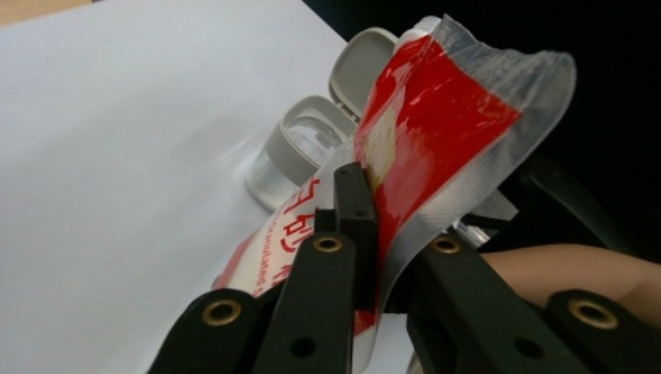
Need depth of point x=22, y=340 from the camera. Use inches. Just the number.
8.7
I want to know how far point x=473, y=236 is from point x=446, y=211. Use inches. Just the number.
60.7
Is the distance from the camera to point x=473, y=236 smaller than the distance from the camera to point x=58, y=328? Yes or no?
no
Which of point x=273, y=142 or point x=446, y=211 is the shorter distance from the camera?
point x=446, y=211
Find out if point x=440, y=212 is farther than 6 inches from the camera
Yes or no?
no
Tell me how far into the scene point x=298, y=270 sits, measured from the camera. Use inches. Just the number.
2.6
